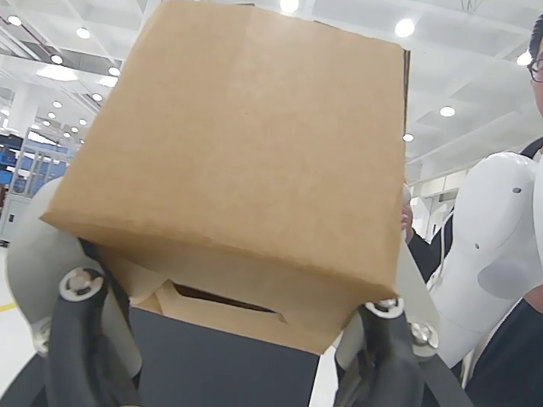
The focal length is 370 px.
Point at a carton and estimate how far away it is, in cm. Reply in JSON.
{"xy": [235, 181], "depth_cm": 8.5}
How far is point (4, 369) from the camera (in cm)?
210.2
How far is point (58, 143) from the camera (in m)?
6.327
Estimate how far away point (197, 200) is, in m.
0.082
